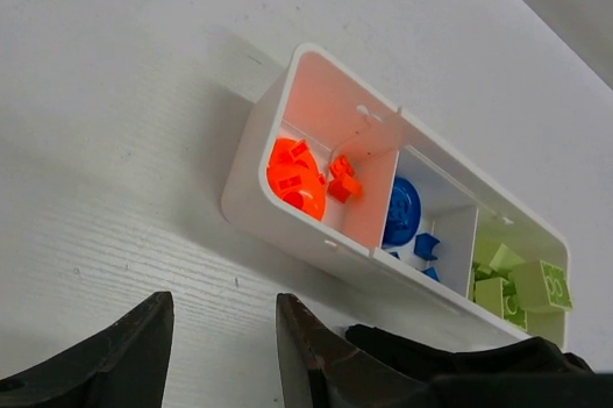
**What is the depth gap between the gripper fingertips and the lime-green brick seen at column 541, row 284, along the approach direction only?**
0.094 m.

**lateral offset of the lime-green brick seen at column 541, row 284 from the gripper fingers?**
Right by 0.205 m.

